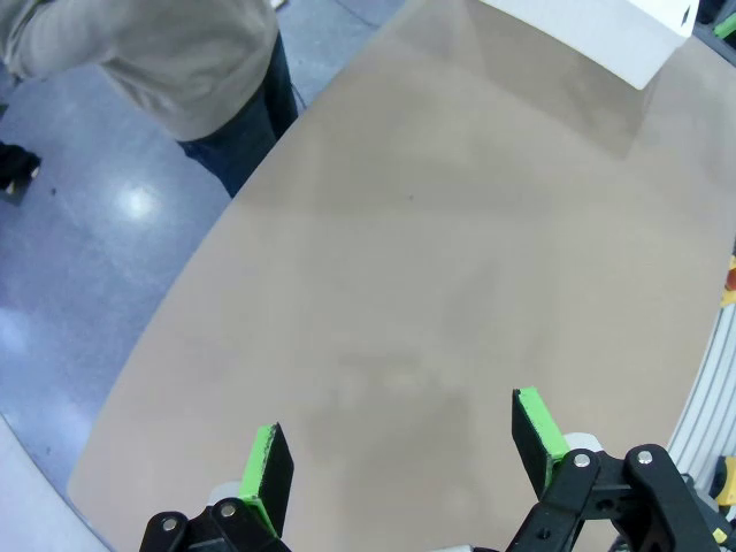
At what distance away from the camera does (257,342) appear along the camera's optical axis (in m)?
0.436

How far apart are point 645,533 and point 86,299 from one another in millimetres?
1750

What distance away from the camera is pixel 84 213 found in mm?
1428

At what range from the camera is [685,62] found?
1.660 feet

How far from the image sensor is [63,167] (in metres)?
1.486

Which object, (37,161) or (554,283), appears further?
(37,161)

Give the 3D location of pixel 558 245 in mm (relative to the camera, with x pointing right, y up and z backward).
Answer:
(207, 60, -442)

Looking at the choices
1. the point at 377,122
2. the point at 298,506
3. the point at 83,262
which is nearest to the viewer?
the point at 298,506

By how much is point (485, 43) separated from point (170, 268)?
4.119ft

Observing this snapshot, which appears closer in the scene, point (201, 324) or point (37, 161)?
point (201, 324)

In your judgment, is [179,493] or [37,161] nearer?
[179,493]

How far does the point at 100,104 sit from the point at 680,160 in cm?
221.1

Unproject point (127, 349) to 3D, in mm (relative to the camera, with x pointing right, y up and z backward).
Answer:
(-892, -182, -1294)

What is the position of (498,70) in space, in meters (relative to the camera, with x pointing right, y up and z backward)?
(0.168, 0.314, -0.500)

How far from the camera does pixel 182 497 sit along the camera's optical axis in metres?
0.402

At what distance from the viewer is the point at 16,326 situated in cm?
134.6

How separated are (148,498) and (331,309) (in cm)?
31.9

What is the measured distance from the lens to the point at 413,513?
1.283 feet

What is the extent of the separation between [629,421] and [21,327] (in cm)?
207.3

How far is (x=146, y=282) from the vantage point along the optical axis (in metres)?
1.348

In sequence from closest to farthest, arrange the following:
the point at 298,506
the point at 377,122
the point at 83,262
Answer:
the point at 298,506
the point at 377,122
the point at 83,262

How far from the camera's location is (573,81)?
494 mm

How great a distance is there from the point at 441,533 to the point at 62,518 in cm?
160.1
